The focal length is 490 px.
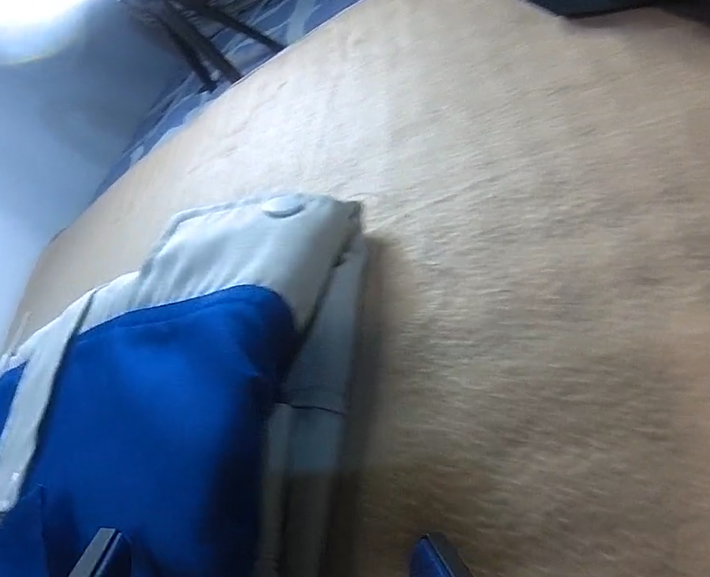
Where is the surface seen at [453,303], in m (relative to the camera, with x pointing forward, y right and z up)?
(0.154, 0.032, -0.004)

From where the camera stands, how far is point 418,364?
0.485ft

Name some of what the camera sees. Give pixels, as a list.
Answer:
- garment (143, 457)
- round snap button (283, 206)

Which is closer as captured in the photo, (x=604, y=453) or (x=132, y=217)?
(x=604, y=453)

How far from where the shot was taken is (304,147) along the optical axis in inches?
11.11

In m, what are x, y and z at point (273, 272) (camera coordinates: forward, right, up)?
(0.155, -0.026, 0.005)

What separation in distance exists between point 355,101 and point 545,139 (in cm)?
14.3

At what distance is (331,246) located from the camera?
0.569ft

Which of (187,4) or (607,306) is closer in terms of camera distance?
(607,306)

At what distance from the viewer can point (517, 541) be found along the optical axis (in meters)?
0.098

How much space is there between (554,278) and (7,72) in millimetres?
895

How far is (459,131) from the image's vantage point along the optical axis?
0.207m

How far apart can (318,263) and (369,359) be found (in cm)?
3.7

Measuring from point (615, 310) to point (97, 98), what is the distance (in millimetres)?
946

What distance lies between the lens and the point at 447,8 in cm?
29.8

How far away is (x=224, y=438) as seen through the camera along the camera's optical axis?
11.2 centimetres

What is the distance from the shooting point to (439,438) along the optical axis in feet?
0.420

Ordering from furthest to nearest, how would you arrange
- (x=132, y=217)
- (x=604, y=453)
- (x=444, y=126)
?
1. (x=132, y=217)
2. (x=444, y=126)
3. (x=604, y=453)
